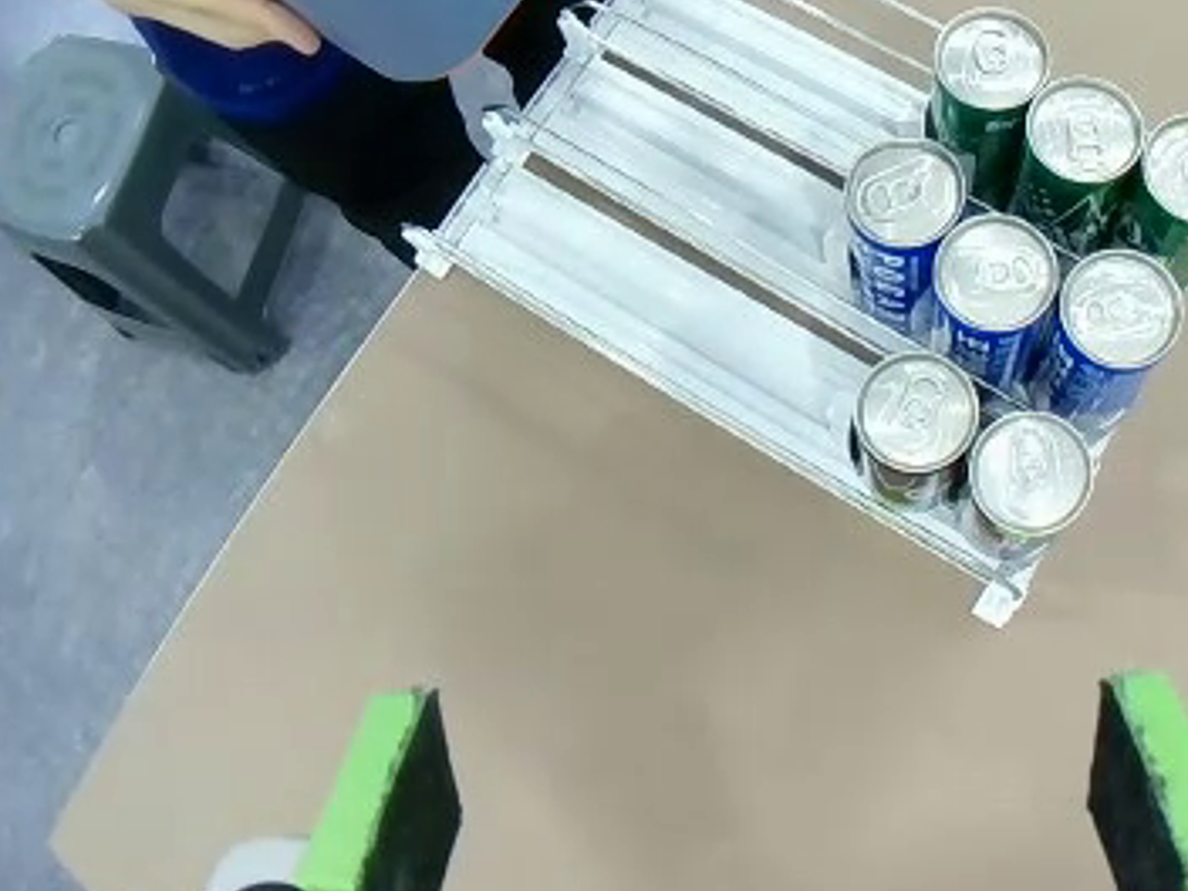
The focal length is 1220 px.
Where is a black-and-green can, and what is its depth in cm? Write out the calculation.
Location: (990, 48)
Edges: (934, 89), (1024, 115)
Size in pixels = √((1024 − 934)² + (115 − 89)²) = 94 px
Real size ≈ 4.2 cm
Distance = focal length × real size / size in pixels = 1220 × 4.2 / 94 = 54.5 cm
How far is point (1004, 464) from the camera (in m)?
0.490
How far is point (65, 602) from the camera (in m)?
1.550
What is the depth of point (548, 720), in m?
0.600
